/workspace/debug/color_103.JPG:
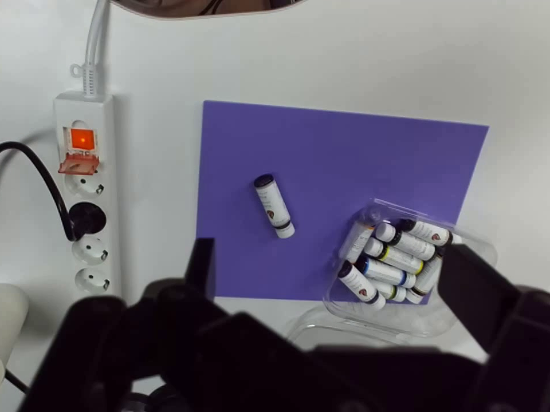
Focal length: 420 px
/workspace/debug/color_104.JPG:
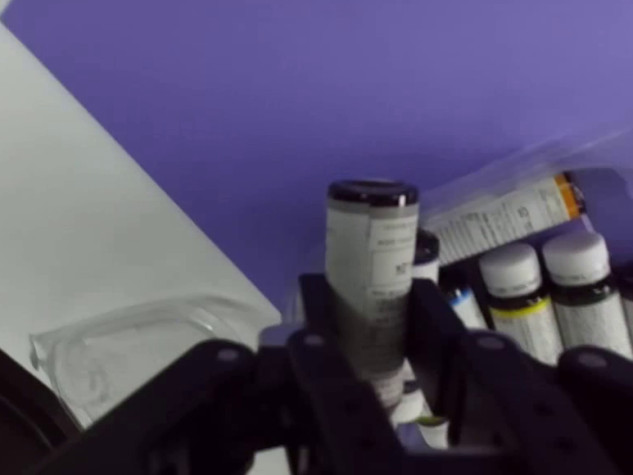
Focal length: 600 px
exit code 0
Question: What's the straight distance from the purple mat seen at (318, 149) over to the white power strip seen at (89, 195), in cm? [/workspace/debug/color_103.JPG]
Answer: 25.9 cm.

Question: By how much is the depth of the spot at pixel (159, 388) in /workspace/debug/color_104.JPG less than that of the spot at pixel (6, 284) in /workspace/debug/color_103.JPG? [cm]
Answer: 42.9 cm.

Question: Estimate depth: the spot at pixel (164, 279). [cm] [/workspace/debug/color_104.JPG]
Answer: 29.7 cm.

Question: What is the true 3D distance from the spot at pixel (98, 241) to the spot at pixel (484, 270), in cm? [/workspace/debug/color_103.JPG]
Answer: 43.5 cm.

